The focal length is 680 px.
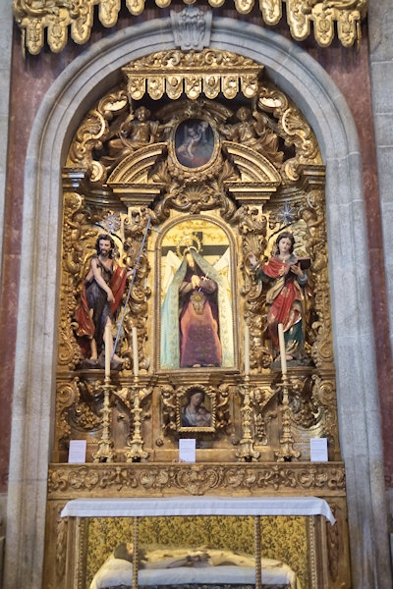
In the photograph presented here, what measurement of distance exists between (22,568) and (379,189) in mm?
5236

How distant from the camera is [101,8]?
769 cm

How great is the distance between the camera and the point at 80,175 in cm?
767

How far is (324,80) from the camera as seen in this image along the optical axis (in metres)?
7.64

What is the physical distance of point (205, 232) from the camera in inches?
330

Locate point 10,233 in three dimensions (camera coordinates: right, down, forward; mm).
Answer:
(-1977, -652, 7250)

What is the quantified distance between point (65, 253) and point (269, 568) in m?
4.00

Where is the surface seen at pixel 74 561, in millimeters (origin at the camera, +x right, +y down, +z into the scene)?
(-1069, 2332, 5969)

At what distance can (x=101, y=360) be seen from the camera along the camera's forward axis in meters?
7.68

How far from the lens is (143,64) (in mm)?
7902

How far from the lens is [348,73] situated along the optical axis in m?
7.69

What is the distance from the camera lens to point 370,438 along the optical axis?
6633 mm

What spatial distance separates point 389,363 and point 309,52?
3.65 meters

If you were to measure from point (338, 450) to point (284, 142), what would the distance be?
366cm

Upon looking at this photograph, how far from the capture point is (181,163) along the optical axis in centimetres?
837

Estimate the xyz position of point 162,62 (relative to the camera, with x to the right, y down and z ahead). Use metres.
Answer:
(-0.39, -2.70, 7.93)

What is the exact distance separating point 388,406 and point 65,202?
4138 mm

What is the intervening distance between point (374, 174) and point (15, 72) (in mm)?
4174
